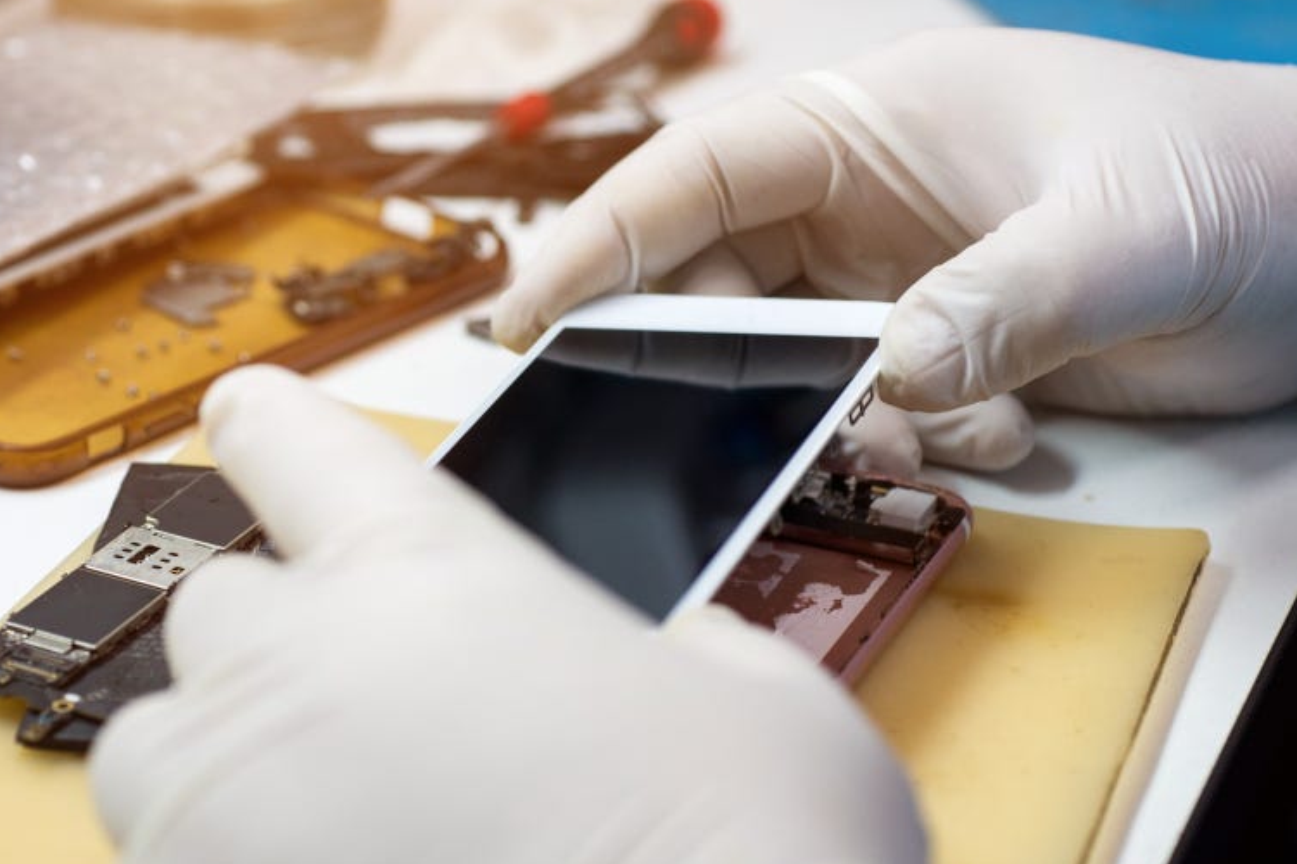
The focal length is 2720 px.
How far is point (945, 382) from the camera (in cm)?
49.1
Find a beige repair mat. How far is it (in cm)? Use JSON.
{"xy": [19, 832], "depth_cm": 44.7}
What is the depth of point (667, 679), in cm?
38.7
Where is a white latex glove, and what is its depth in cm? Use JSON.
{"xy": [1092, 220], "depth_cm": 51.5}
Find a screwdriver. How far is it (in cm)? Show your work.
Position in the image: (582, 90)
Edges: (370, 194), (719, 11)
Size in the image = √((719 - 370)² + (194 - 11)²) = 394 px
True size ≈ 10.9 cm
Distance from the camera = focal length × true size / size in the image = 2720 × 10.9 / 394 = 75.2 cm
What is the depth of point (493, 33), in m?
0.795
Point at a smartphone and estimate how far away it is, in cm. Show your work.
Position in the image: (665, 432)
Edges: (494, 503), (879, 329)
Size in the image = √((879 - 494)² + (503 - 329)²) = 422 px
True size ≈ 7.5 cm
Distance from the camera = focal length × true size / size in the image = 2720 × 7.5 / 422 = 48.3 cm
